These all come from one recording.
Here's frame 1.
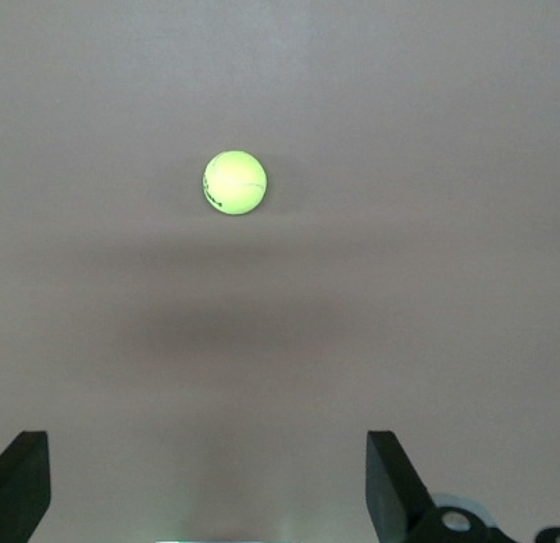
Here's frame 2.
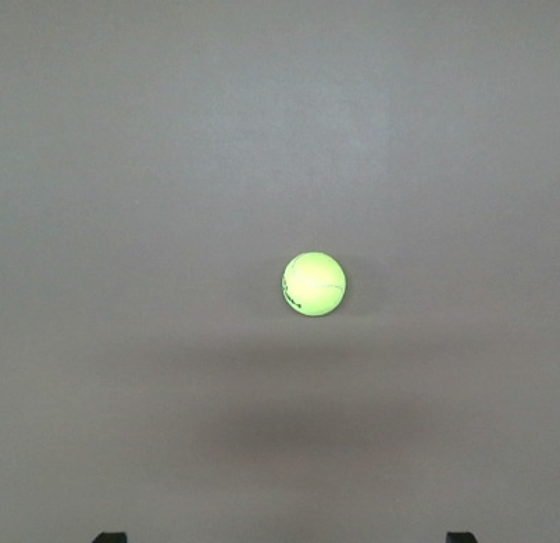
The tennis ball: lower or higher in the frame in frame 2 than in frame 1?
Lower

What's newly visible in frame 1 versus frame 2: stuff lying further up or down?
Down

